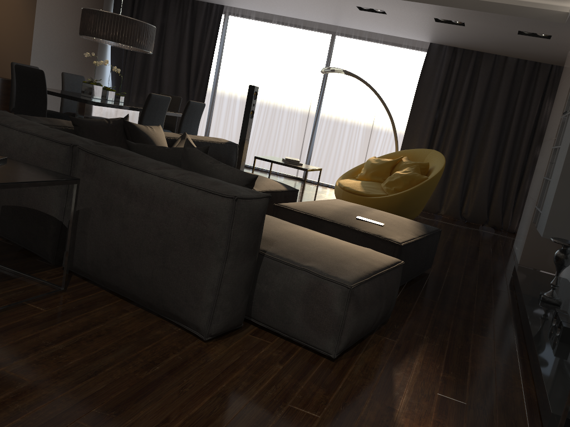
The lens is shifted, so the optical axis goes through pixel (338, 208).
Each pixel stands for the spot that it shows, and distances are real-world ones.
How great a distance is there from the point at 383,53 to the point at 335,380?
21.6ft

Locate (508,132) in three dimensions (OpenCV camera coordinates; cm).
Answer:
(253, -114, 730)

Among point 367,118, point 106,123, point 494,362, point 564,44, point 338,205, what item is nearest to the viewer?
point 494,362

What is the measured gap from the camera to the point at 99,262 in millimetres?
2395

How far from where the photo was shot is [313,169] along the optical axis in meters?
5.07

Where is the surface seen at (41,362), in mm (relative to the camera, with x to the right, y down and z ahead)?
(-1079, 560, 1776)

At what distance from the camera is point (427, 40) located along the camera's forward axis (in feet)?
23.1

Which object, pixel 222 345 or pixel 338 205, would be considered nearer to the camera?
pixel 222 345

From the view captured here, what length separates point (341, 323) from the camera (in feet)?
7.24

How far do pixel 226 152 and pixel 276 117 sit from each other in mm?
3658

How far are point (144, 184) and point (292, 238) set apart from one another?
0.79m

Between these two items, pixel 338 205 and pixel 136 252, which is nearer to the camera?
pixel 136 252

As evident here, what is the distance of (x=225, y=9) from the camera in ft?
26.9

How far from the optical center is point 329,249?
101 inches

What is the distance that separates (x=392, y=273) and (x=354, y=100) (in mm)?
5769

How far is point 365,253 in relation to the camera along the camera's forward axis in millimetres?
2687

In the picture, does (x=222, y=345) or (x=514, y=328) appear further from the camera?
(x=514, y=328)

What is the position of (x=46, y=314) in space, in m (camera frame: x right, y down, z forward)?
(-1.27, 0.46, 2.12)

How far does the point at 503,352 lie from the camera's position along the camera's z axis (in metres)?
2.81

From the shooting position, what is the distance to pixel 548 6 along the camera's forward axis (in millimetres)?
4997

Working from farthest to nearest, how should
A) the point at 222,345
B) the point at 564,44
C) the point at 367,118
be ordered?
1. the point at 367,118
2. the point at 564,44
3. the point at 222,345

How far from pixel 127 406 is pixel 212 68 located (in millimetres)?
7617

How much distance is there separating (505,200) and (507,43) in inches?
94.1
